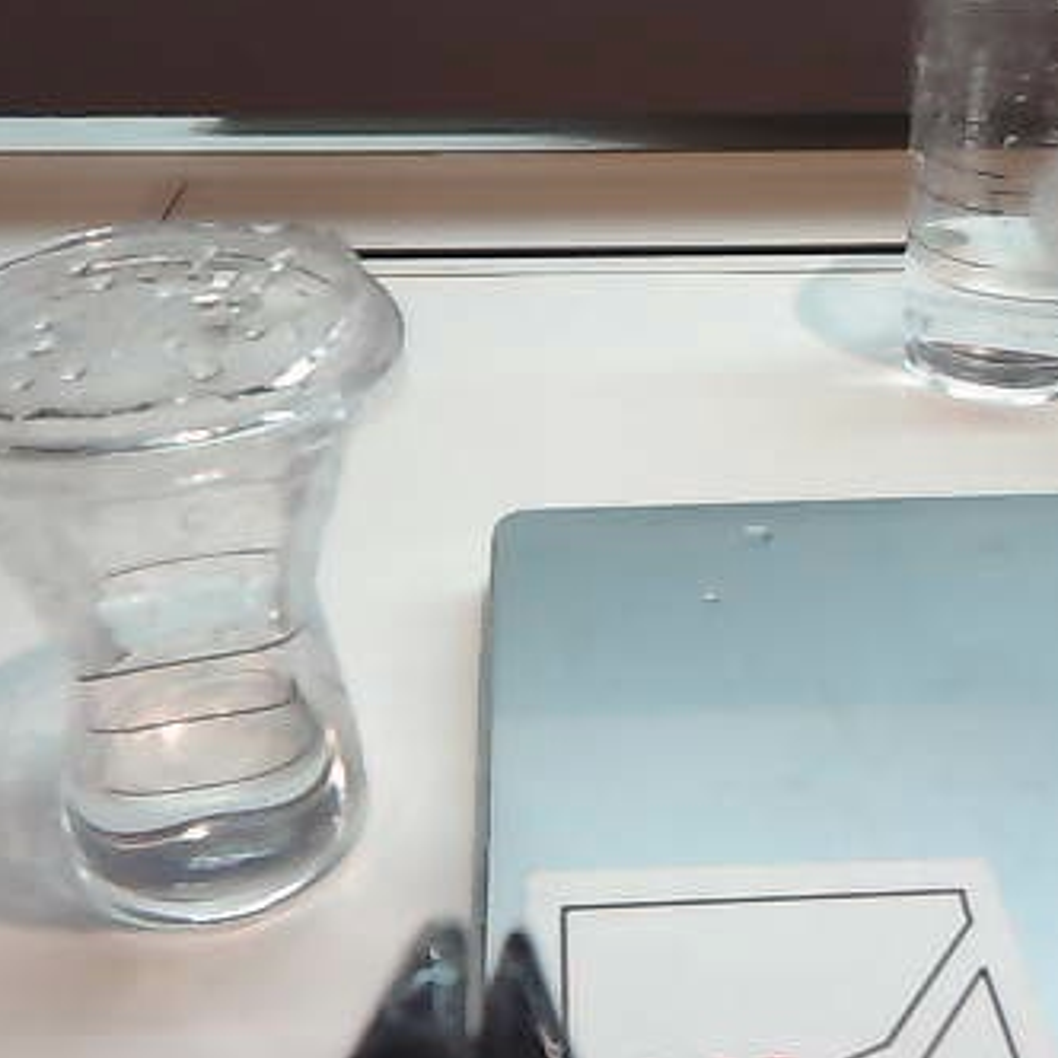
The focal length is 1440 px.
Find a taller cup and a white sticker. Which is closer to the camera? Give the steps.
Taller cup: at (1037, 148), depth ~ 45.0 cm
White sticker: at (801, 1021), depth ~ 25.3 cm
Comparison: 25.3 < 45.0
Closer: white sticker
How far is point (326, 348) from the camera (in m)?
0.26
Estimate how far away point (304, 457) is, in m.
0.25
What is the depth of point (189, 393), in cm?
24.3
